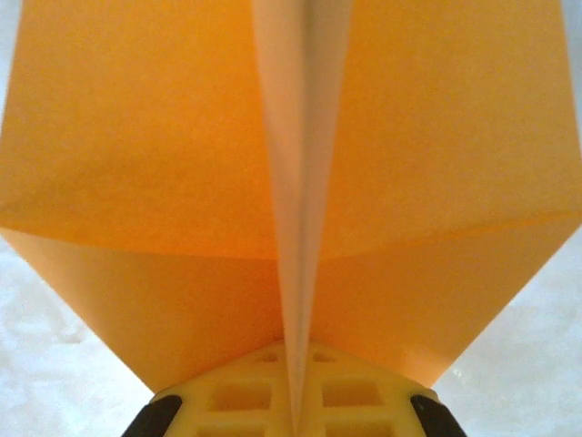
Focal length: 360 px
the surface at [86, 422] range from camera: 17 centimeters
farther one between the surface at [237, 369] and the surface at [75, 363]: The surface at [75, 363]
depth order the surface at [276, 376] vs the surface at [55, 339] - farther: The surface at [55, 339]
the surface at [577, 268] range from camera: 13 centimeters
